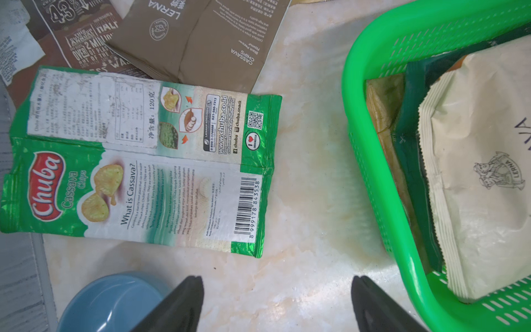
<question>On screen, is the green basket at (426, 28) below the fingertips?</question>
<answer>No.</answer>
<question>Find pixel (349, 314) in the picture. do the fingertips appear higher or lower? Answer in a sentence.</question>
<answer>The fingertips are higher in the picture.</answer>
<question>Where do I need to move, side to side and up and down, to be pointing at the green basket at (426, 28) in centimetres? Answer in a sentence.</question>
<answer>For a straight-on approach to the green basket, shift the end effector 13.3cm right and 12.1cm up.</answer>
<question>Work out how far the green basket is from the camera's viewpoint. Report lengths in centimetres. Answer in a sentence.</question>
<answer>From the viewpoint of this photo, the green basket is 15.9cm away.</answer>
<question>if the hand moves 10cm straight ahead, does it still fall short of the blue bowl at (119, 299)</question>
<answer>No</answer>
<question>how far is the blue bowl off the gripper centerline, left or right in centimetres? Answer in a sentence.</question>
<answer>Compared with the fingertips, the blue bowl sits off to the side by 17.4cm left.</answer>
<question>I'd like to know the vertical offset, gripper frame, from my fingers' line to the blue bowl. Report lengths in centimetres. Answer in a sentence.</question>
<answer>To line the gripper up with the blue bowl in its own frame, it must move 12.6cm down.</answer>
